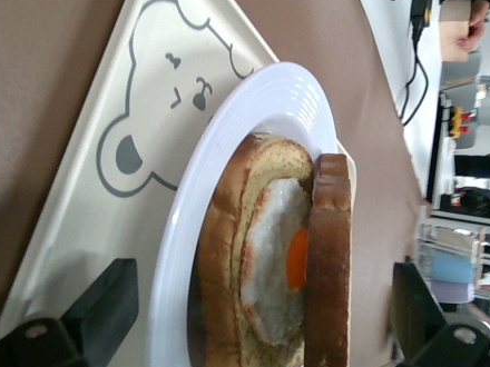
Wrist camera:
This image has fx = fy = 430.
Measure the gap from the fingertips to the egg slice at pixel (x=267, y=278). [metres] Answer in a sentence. The egg slice at pixel (x=267, y=278) is 0.054 m away.
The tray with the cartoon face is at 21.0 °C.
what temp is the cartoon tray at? The cartoon tray is at 21.0 °C.
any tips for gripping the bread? Grip it lightly so it doesn't squash.
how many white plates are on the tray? Just one.
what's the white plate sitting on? The plate is on a pale tray with a cartoon animal face drawn on it.
